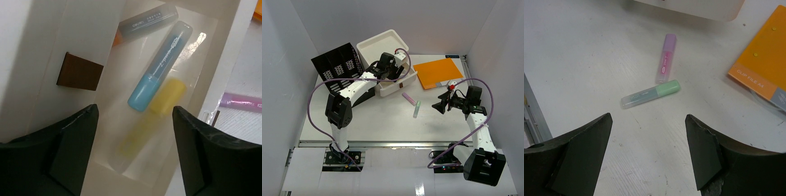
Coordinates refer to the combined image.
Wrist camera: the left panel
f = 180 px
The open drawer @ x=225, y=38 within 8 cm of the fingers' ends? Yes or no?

no

